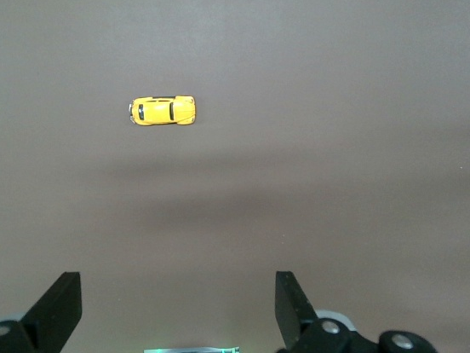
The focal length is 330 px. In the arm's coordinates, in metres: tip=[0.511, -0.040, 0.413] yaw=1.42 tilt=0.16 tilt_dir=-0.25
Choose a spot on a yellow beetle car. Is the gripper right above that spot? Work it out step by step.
Yellow beetle car: at (157, 110)
Where the gripper would land: (197, 129)
Offset right in the picture ~ -0.063 m
Offset up in the picture ~ 0.038 m
Picture right, in the arm's axes = (cos(yaw), sin(yaw)) = (cos(1.42), sin(1.42)) = (0.150, 0.989)
Picture up, in the arm's axes = (-sin(yaw), cos(yaw)) = (-0.989, 0.150)
Move = offset right * picture right + offset up * picture up = -0.063 * (0.150, 0.989) + 0.038 * (-0.989, 0.150) = (-0.047, -0.057) m
Target = tip + move = (0.511, -0.040) + (-0.047, -0.057) = (0.464, -0.097) m
Length of the move = sqrt((-0.047)**2 + (-0.057)**2) = 0.074 m
Lined up (within 0.02 m)? 0.074 >= 0.02, so no
